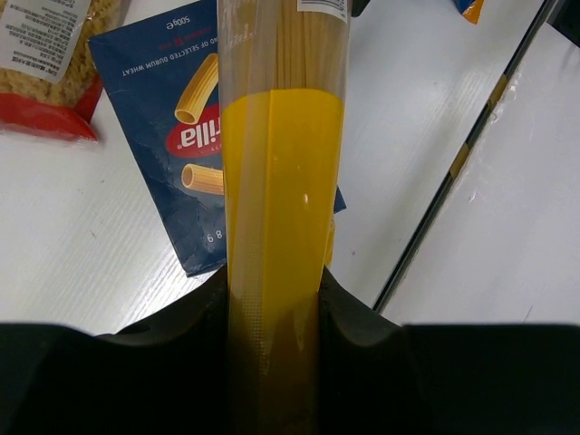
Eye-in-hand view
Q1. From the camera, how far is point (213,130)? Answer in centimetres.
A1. 27.6 cm

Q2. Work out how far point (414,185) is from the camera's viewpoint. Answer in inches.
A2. 14.8 in

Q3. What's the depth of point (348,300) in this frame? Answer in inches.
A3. 3.8 in

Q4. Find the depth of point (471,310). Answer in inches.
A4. 14.9 in

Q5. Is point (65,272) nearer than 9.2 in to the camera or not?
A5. no

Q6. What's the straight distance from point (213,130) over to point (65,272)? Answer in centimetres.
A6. 19.5 cm

